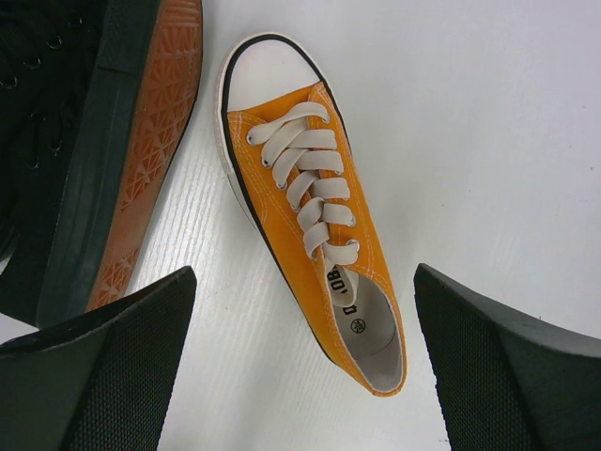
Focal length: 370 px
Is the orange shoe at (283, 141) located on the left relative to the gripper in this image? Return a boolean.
true

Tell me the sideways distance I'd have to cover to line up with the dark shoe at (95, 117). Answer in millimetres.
100mm left

